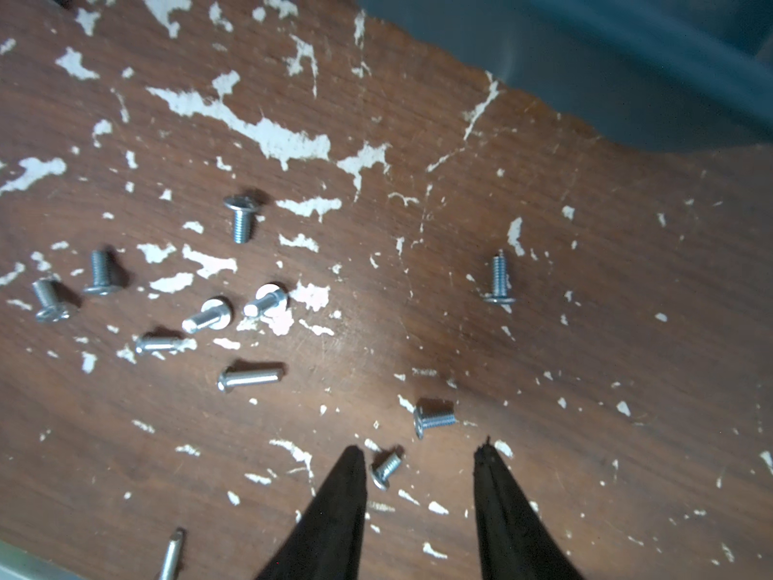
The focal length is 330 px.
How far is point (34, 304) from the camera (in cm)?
13.6
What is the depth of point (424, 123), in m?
0.111
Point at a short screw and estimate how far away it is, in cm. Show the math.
Pixel: (54, 309)
Opposite edges: (51, 279), (56, 321)
Apparent span = √((56 - 51)² + (321 - 279)²) = 42 px
True span ≈ 1.6 cm
Distance = focal length × true span / apparent span = 330 × 1.6 / 42 = 12.6 cm
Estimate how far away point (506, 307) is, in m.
0.121
